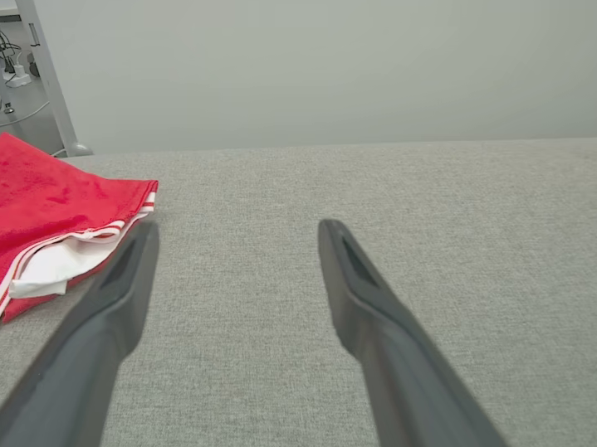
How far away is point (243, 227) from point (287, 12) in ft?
1.270

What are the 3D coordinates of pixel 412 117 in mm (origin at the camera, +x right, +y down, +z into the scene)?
(180, -172, 690)

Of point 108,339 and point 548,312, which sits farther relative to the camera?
point 548,312

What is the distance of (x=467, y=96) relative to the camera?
2.218ft

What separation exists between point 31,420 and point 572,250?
1.184ft

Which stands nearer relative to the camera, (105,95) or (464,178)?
(464,178)

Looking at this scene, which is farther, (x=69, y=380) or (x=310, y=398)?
(x=310, y=398)

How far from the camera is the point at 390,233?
0.333m

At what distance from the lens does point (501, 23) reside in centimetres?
60.9

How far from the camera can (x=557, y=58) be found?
0.650 metres

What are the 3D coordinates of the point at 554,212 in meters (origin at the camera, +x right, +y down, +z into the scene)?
(0.203, -0.009, 0.365)

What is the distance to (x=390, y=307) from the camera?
0.083m

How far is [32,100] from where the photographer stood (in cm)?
142.1

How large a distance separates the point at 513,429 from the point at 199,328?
176 millimetres

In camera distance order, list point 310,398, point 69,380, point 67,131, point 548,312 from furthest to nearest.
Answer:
point 67,131 → point 548,312 → point 310,398 → point 69,380

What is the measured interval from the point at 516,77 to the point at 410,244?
1.570ft

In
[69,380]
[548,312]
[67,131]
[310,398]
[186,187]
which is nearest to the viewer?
[69,380]

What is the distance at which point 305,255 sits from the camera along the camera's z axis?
30.9 cm

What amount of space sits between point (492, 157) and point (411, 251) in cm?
19.3

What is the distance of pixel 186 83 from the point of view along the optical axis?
0.619m

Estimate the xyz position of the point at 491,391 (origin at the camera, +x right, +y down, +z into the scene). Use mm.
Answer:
(102, 91, 241)

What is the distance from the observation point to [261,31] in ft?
1.901

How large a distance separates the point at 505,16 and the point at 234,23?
37.6 centimetres
